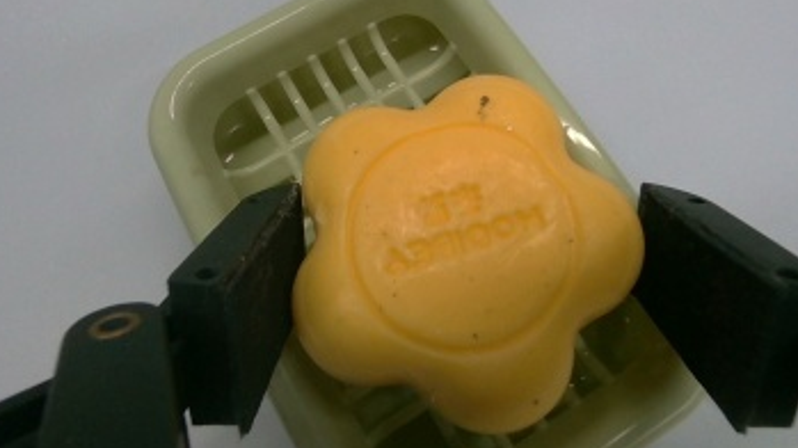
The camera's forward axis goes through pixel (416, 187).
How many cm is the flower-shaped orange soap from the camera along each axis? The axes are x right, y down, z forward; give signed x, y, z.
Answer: (0.8, 0.9, 7.0)
